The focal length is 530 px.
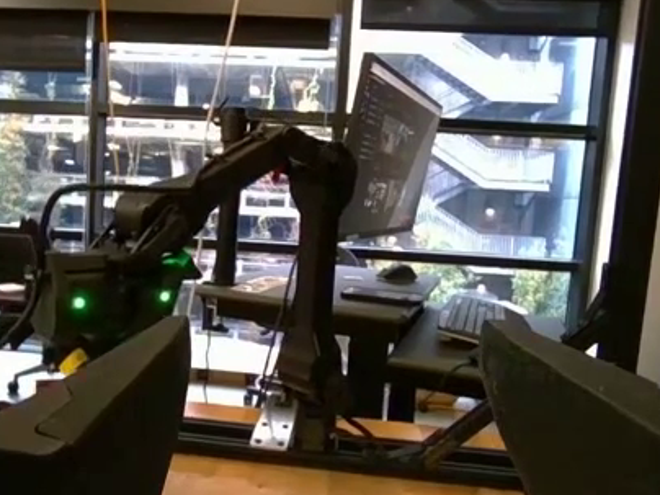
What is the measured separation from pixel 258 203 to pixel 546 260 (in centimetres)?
190.8

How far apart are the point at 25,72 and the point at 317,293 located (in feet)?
11.054

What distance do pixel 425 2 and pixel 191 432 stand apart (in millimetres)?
3175

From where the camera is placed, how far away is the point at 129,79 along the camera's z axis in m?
3.222

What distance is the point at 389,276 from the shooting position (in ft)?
4.671

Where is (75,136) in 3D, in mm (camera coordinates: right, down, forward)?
(-1637, -716, 3246)

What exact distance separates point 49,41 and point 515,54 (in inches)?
114.56

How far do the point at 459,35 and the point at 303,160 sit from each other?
3095 mm

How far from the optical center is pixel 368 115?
1074 mm

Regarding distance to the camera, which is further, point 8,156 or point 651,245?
point 8,156

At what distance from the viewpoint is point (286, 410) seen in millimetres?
790

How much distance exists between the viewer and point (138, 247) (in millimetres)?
458

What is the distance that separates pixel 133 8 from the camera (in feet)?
10.093

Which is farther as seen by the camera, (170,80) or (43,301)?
(170,80)

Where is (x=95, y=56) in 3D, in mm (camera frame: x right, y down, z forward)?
(-1480, -1207, 3192)

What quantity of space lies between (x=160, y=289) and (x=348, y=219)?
637 mm

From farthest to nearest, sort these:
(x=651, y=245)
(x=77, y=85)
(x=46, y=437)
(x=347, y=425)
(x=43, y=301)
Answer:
1. (x=77, y=85)
2. (x=347, y=425)
3. (x=651, y=245)
4. (x=43, y=301)
5. (x=46, y=437)

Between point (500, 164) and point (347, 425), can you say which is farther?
point (500, 164)

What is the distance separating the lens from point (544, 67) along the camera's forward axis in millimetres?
3413

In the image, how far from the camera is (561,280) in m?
3.597

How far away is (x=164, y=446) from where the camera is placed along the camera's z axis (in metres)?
0.087

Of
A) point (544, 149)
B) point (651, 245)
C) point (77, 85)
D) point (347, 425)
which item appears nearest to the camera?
point (651, 245)

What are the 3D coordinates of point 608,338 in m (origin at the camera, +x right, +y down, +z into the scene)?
(0.329, 0.109, 0.664)
